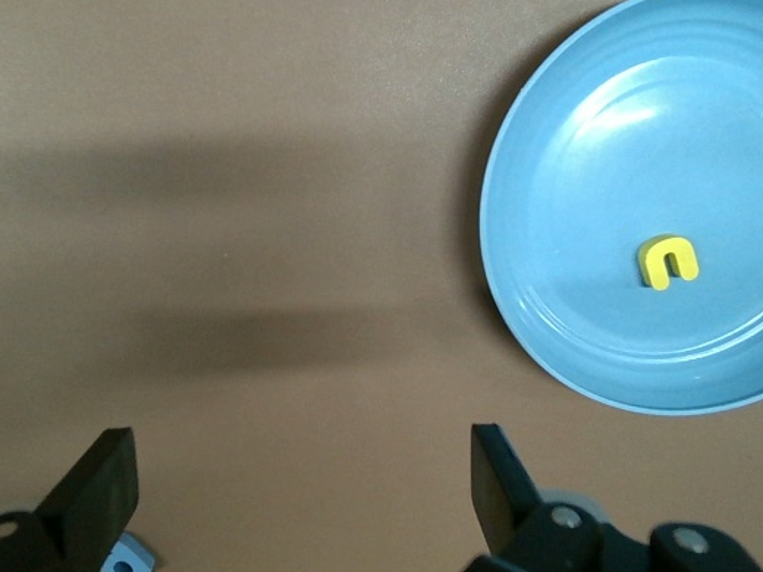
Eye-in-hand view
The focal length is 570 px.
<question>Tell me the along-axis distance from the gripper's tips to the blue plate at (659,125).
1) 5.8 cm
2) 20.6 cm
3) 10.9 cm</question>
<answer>3</answer>
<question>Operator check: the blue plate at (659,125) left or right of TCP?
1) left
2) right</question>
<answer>2</answer>
